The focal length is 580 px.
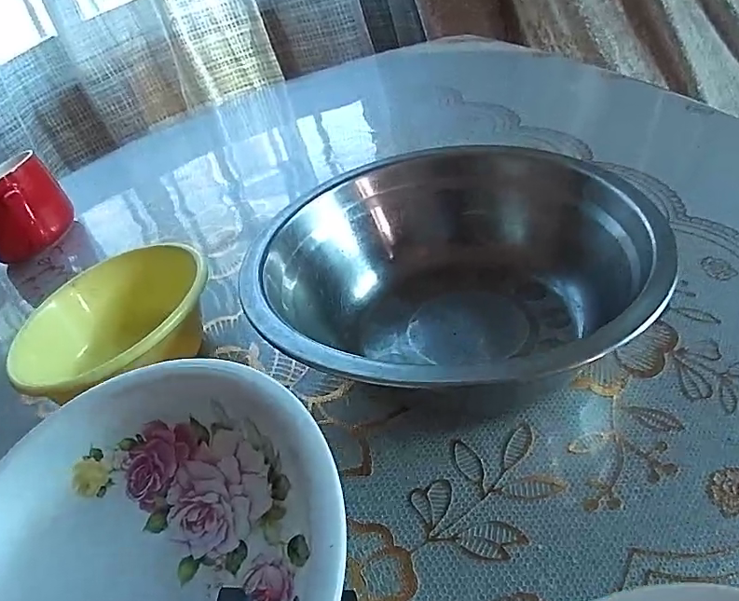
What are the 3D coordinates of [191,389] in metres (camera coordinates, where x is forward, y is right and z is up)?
(0.169, -0.055, -0.027)

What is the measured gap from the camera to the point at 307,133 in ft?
1.747

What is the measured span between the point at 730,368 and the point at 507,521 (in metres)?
0.127

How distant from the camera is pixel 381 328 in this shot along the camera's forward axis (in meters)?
0.268

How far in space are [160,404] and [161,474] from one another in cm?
2.3

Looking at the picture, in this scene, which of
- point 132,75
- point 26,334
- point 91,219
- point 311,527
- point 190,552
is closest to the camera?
point 311,527

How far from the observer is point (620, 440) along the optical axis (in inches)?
7.72

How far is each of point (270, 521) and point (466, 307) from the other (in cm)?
15.9

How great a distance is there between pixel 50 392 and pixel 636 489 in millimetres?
243

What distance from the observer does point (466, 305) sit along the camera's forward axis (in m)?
0.271

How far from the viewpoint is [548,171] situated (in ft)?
0.869

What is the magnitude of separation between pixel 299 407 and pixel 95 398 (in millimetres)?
81

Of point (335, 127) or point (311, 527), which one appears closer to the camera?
point (311, 527)

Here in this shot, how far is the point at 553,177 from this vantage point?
262mm

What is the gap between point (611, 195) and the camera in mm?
238

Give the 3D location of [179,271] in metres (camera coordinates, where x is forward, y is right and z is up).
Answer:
(0.295, -0.100, 0.018)

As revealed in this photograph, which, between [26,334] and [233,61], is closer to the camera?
[26,334]

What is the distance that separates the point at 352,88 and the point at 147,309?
1.415ft

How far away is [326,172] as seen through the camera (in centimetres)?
44.3

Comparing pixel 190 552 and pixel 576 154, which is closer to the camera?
pixel 190 552

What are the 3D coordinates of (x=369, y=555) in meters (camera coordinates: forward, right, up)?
(0.176, 0.001, -0.084)

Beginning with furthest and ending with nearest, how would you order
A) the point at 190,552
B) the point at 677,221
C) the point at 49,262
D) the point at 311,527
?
the point at 49,262
the point at 677,221
the point at 190,552
the point at 311,527

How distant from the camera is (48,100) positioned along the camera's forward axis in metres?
0.883
